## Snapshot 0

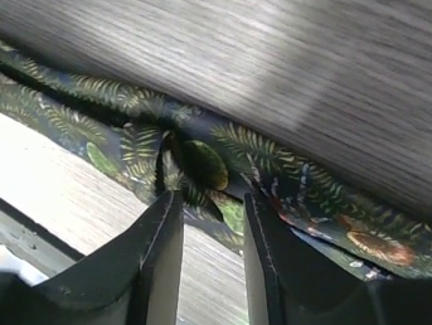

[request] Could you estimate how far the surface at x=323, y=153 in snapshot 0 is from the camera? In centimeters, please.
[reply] 12.2 cm.
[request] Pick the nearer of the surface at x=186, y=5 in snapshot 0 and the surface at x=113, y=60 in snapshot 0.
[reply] The surface at x=186, y=5 in snapshot 0.
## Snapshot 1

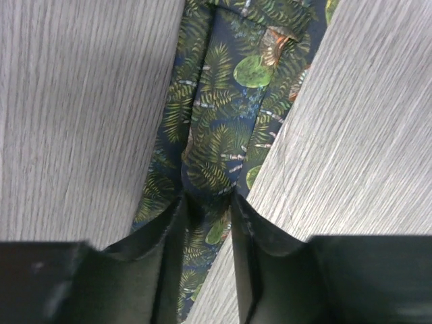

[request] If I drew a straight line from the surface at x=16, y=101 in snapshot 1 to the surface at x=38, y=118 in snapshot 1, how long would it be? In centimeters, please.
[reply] 1.1 cm.
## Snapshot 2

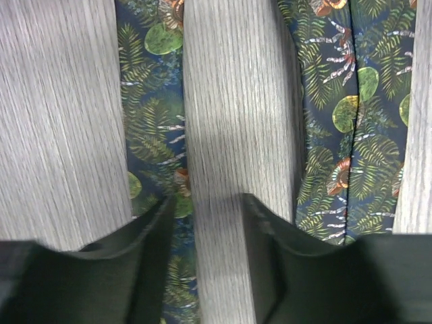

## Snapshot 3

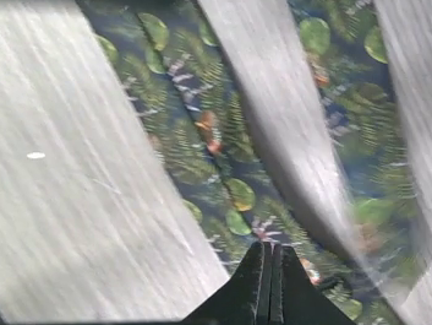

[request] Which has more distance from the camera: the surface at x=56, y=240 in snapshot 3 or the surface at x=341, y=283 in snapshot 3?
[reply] The surface at x=56, y=240 in snapshot 3.
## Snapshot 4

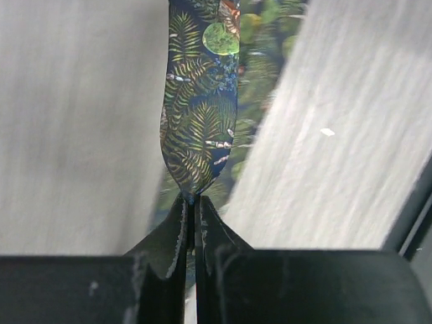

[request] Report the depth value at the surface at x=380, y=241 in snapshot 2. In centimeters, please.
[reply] 3.5 cm.
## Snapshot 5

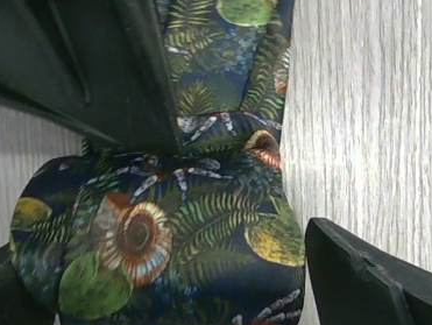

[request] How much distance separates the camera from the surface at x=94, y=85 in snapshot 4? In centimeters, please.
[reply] 21.1 cm.
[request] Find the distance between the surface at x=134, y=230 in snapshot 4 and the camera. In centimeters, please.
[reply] 25.3 cm.
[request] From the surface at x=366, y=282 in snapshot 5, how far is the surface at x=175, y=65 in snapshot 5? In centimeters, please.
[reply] 8.2 cm.
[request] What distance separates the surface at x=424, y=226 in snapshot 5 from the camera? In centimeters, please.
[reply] 16.7 cm.
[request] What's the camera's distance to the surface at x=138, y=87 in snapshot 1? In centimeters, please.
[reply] 12.5 cm.
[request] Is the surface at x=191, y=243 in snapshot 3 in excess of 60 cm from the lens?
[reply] No.
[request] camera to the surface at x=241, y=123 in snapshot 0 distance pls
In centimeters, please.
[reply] 13.2 cm.
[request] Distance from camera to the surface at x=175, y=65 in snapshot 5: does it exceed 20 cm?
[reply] No.
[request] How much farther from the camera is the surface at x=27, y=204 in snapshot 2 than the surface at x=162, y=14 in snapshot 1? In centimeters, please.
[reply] 4.5 cm.
